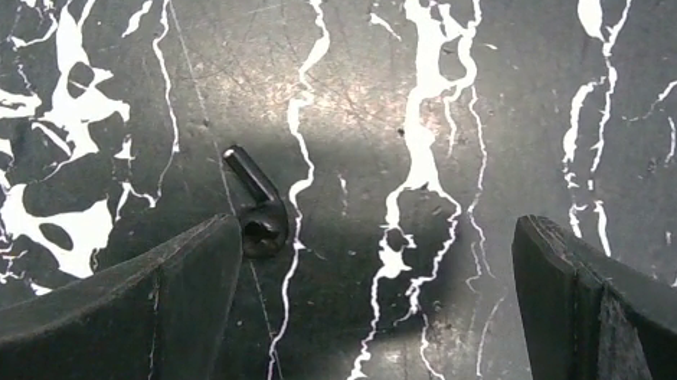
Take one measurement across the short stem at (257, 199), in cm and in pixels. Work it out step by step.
Actual size ~ 3.1 cm
Endpoints: (247, 153), (270, 255)
Size in the image = sqrt((270 - 247)**2 + (255 - 153)**2) = 105 px
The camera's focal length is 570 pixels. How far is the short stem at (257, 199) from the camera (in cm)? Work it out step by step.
Distance = focal length * actual size / size in the image = 570 * 3.1 / 105 = 16.8 cm
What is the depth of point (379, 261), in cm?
17.4
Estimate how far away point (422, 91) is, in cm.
17.7
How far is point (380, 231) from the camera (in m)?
0.174
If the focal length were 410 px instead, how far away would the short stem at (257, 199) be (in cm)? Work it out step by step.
Distance = focal length * actual size / size in the image = 410 * 3.1 / 105 = 12.1 cm
